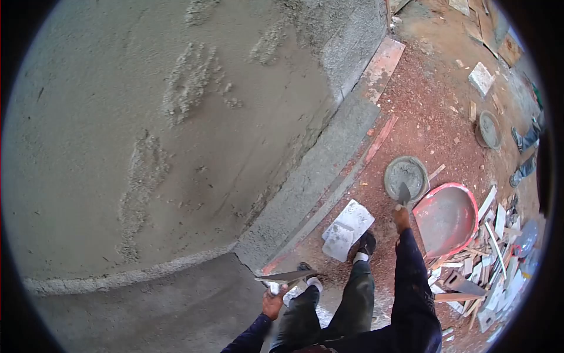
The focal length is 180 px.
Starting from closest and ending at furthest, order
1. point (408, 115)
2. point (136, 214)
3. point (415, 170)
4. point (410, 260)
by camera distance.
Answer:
1. point (410, 260)
2. point (136, 214)
3. point (415, 170)
4. point (408, 115)

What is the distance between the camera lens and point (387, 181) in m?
0.844

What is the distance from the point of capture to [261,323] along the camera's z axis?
15.52 inches

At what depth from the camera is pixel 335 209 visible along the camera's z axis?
1138mm

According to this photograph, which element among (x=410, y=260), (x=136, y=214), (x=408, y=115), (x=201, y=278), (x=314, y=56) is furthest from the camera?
(x=201, y=278)

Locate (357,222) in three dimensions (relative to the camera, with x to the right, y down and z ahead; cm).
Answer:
(49.5, 30.1, 98.7)

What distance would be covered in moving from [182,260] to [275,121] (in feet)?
3.100

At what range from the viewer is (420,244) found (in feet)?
2.612

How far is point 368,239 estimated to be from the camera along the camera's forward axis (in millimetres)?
973

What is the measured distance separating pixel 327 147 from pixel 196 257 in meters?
1.114

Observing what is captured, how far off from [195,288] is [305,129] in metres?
1.193

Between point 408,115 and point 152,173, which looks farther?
point 408,115

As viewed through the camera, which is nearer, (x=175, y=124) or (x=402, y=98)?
(x=175, y=124)

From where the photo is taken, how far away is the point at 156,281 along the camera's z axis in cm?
75.3

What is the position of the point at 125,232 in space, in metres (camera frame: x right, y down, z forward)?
(-0.522, 0.207, 0.439)

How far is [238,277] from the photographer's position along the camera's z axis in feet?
4.020

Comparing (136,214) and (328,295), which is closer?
(136,214)

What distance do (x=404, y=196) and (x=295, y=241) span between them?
0.783 meters

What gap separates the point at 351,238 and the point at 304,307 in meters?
0.486

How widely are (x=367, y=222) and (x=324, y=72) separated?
2.806ft

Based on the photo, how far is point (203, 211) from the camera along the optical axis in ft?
2.430

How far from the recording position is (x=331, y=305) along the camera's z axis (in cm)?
105.7

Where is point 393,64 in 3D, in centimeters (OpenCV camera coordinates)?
(79.5, -73.3, 85.9)
